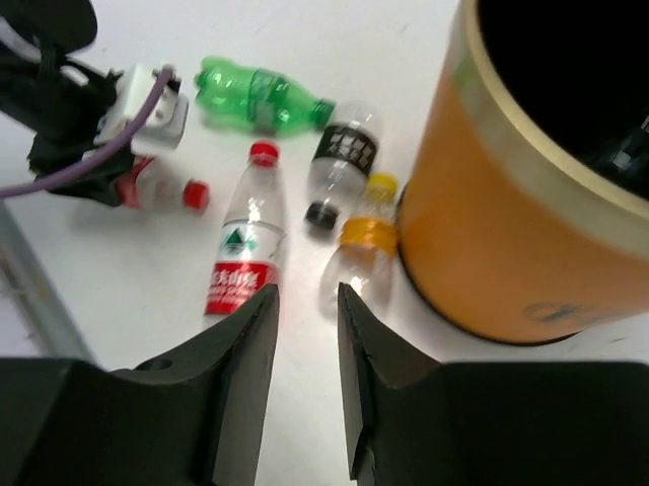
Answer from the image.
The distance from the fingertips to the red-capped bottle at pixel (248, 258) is 22.1 cm.
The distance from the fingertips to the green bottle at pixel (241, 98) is 35.7 cm.
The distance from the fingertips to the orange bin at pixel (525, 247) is 12.8 cm.
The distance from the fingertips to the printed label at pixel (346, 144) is 27.7 cm.
